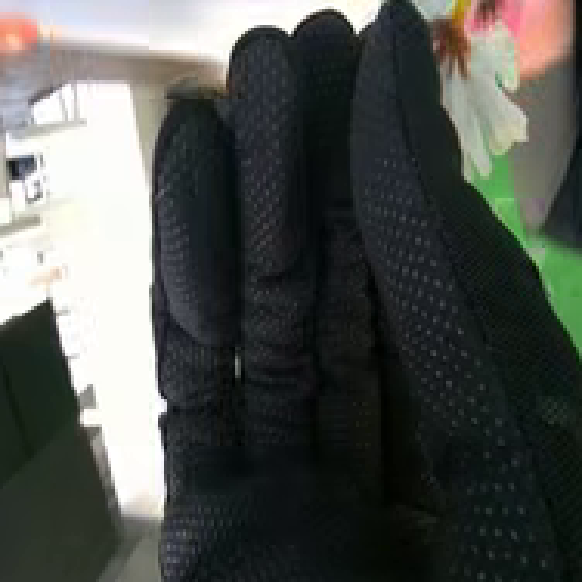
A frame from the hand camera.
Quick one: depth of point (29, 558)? 654 millimetres.
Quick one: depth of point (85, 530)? 750 millimetres.
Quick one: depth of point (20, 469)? 663 millimetres.
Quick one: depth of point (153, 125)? 3239 millimetres.
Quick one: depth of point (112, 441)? 3697 millimetres.
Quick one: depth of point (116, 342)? 3485 millimetres.
